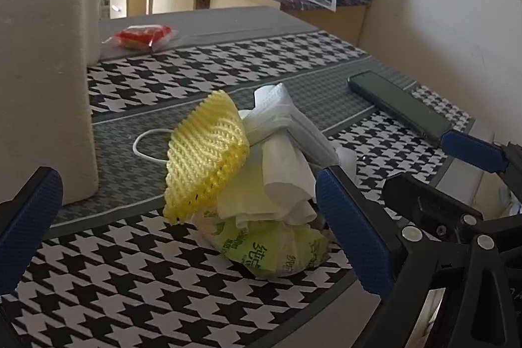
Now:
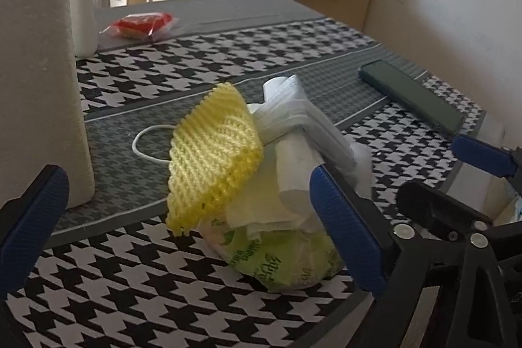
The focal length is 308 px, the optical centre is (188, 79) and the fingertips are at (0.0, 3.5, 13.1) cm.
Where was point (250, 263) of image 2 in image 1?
[238, 251]
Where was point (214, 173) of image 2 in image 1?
[206, 167]
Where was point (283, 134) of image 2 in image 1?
[269, 135]
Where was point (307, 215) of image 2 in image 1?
[290, 208]
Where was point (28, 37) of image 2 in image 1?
[47, 45]
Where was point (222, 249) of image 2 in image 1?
[214, 238]
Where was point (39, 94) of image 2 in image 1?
[54, 96]
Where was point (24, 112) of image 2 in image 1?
[40, 112]
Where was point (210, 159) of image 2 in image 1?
[203, 156]
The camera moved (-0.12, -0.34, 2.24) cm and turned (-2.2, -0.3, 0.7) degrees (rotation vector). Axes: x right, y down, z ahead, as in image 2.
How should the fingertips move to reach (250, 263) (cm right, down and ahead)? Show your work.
Match in image 1: (238, 251)
Lens distortion: too large to triangulate
Estimated depth ≈ 14.2 cm
Right of the camera ≈ 3.3 cm
Down from the camera ≈ 9.9 cm
From the fingertips = (right, down, depth) − fingertips = (3.3, 9.9, 14.2) − (0.0, 3.5, 13.1) = (3.3, 6.4, 1.1) cm
Between the fingers? no
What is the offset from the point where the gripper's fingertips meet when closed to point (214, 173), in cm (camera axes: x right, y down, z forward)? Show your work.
Match in image 1: (206, 167)
Lens distortion: small
Without the rotation = (206, 167) rotated by (2.2, 0.3, -0.7) degrees = (208, 154)
Disparity in y = 154 − 173 = -19 px
Pixels from centre = 154 − 79 = 75 px
Depth = (focal length × move down − pixels from centre × move ahead) / disparity = (308 × (-0.34) − 75 × 2.24) / (-19) = (-104.72 − 168) / (-19) = -272.72 / (-19) = 14.4 cm
Right of the camera ≈ 1.2 cm
Down from the camera ≈ 4.6 cm
From the fingertips = (right, down, depth) − fingertips = (1.2, 4.6, 14.4) − (0.0, 3.5, 13.1) = (1.2, 1.1, 1.3) cm
Between the fingers? maybe
